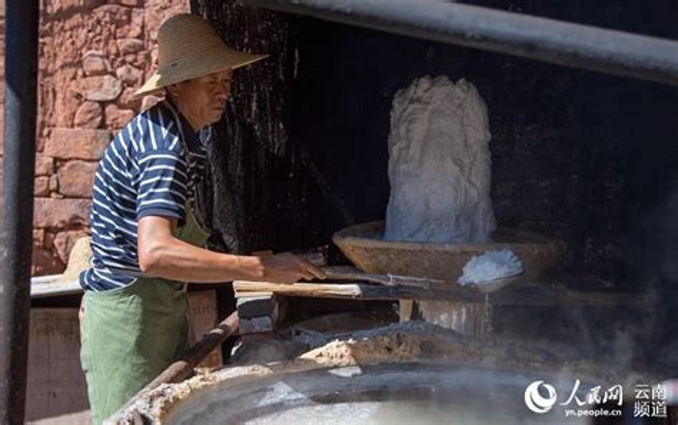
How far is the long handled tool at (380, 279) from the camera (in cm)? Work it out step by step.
Opposite edges: (323, 271), (455, 284)
Physical size across the line of sight ~ 33.5 cm
Size in the image = sqrt((455 - 323)**2 + (284 - 271)**2) = 133 px
Focal length ~ 950 px
Depth = focal length * physical size / size in the image = 950 * 33.5 / 133 = 239.3 cm
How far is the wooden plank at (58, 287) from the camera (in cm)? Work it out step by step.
Opposite edges: (30, 288), (78, 282)
Physical size across the line of sight ~ 18.4 cm
Size in the image = sqrt((78 - 30)**2 + (288 - 282)**2) = 48 px
Depth = focal length * physical size / size in the image = 950 * 18.4 / 48 = 364.2 cm
